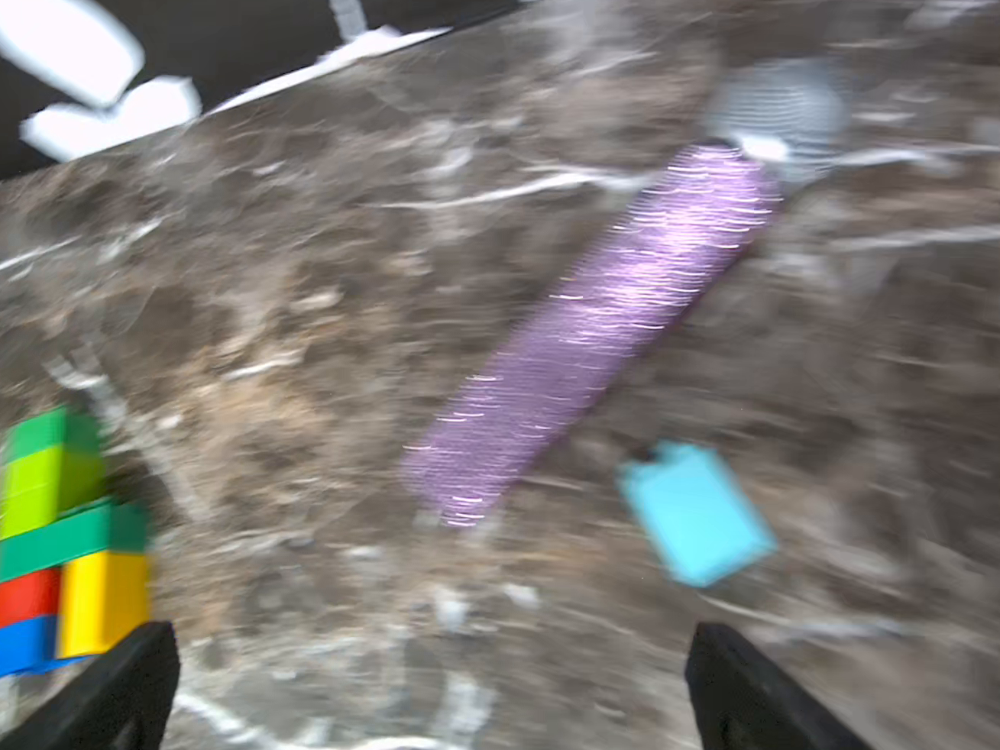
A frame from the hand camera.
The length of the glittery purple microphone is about 179 millimeters.
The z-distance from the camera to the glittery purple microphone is 204 millimeters.
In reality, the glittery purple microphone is 40 millimeters wide.
